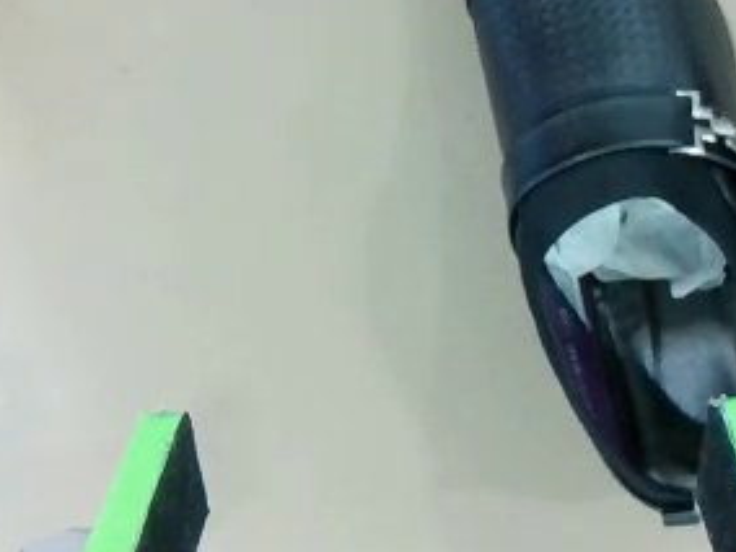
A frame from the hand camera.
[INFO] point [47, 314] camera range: 472 mm
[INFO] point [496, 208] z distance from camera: 374 mm
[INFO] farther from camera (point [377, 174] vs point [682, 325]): point [377, 174]
